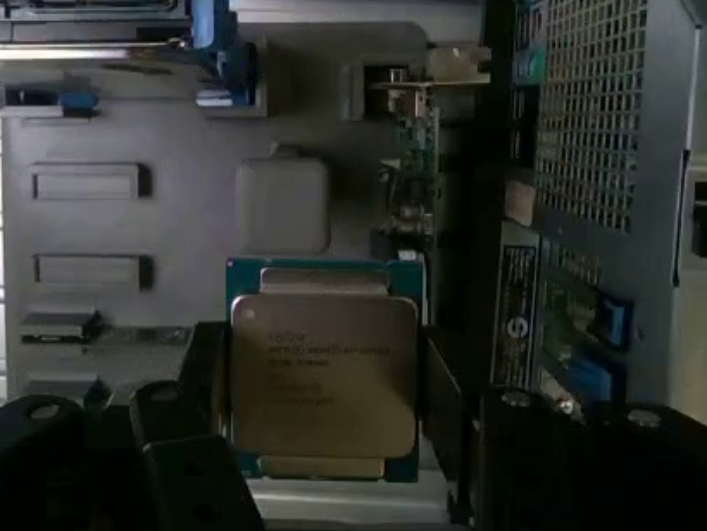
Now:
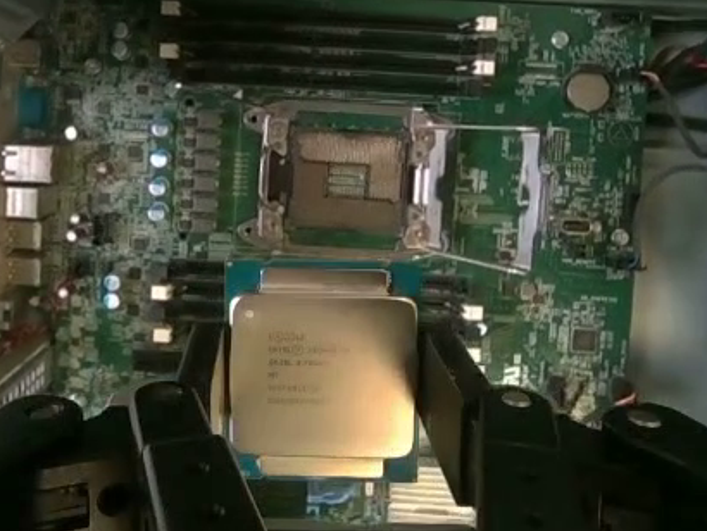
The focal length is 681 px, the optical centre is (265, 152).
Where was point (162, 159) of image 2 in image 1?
hidden
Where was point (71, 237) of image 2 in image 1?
hidden
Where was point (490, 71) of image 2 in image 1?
out of view
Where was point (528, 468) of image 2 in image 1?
on the gripper
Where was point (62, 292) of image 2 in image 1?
hidden
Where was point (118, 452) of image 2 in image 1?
on the gripper
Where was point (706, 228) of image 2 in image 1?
out of view
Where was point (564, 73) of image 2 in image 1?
out of view
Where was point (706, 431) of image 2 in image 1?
on the gripper
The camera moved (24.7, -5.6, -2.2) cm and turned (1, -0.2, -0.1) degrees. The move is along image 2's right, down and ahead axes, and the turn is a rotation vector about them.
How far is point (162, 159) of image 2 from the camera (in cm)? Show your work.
In image 1: hidden, so can't triangulate
Estimated depth: about 33.2 cm
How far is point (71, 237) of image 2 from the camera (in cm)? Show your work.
In image 1: hidden, so can't triangulate
Estimated depth: about 33.2 cm
